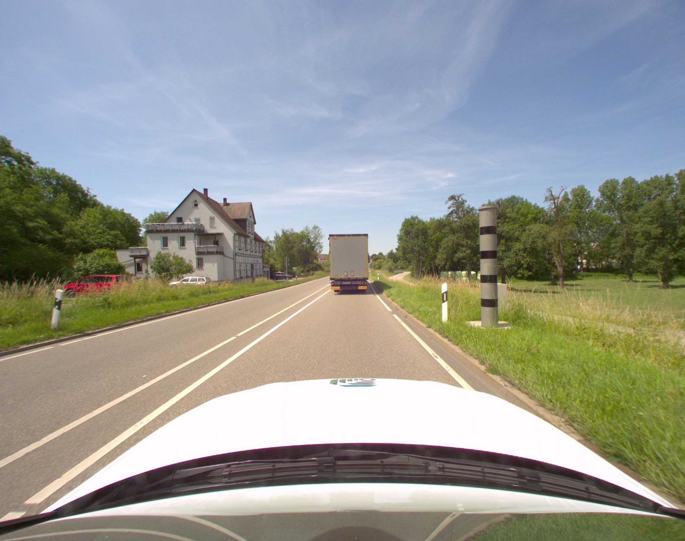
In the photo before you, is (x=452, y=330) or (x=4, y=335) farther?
(x=4, y=335)

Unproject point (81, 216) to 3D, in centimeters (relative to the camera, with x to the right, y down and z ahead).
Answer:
(-6061, -1233, 6702)

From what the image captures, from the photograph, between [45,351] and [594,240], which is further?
[594,240]

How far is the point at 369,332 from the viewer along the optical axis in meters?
7.14

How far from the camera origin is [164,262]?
31.9 meters

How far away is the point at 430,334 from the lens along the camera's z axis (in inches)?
260

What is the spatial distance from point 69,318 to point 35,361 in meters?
3.18

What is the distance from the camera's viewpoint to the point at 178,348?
598 cm

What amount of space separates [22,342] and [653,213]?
60521mm

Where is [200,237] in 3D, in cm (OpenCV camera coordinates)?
(-2072, -475, 4166)

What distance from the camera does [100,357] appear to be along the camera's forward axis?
17.7 ft

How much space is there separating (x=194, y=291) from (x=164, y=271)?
63.8 feet

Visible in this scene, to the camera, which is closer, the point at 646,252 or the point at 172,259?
the point at 172,259

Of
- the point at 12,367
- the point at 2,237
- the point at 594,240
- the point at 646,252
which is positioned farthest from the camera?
the point at 594,240

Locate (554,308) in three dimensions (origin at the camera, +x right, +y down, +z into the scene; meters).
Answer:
(4.57, 0.81, 6.00)

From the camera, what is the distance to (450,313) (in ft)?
23.0

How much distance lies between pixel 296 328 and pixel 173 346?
2832 mm

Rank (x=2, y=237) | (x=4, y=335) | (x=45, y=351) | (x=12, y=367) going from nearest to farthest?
(x=12, y=367)
(x=45, y=351)
(x=4, y=335)
(x=2, y=237)

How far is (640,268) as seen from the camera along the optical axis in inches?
1919

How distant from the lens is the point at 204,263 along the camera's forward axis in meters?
40.0

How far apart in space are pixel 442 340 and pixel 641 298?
2961cm

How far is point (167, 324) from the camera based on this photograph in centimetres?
889

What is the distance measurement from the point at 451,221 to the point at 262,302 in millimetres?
41721
